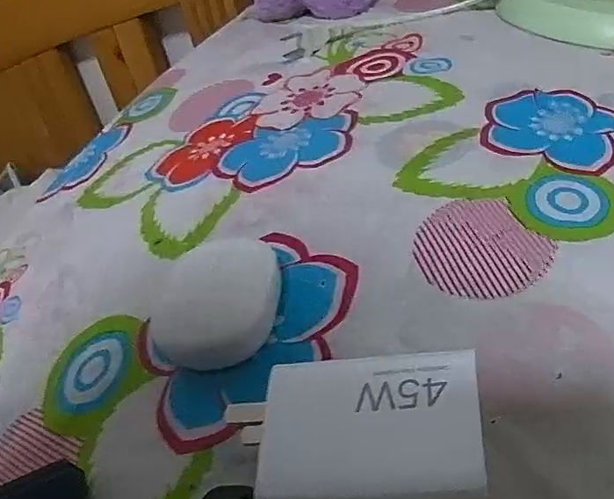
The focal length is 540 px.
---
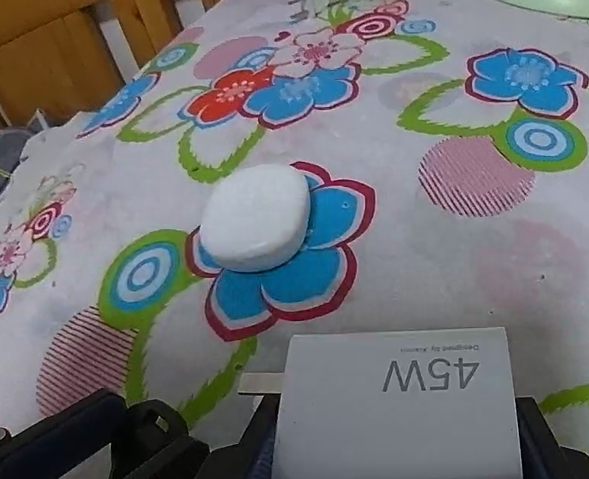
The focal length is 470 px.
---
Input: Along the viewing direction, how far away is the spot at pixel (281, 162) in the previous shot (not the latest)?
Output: 27.4 centimeters
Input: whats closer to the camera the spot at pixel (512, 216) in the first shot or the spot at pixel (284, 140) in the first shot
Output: the spot at pixel (512, 216) in the first shot
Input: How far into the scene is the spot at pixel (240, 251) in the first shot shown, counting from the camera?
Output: 19.9 centimeters
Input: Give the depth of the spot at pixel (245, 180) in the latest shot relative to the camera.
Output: 21.0 centimeters
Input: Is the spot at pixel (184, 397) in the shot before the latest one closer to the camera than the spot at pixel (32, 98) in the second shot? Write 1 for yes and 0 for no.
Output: 1
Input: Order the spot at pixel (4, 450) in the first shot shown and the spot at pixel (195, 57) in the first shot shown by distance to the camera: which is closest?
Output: the spot at pixel (4, 450) in the first shot shown
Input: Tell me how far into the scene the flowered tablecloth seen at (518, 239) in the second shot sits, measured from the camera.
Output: 17.1 centimeters
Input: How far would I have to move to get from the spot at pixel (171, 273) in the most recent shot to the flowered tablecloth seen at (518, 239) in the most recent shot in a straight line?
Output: 15.0 centimeters
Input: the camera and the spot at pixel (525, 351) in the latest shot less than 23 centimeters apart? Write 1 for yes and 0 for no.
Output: 1
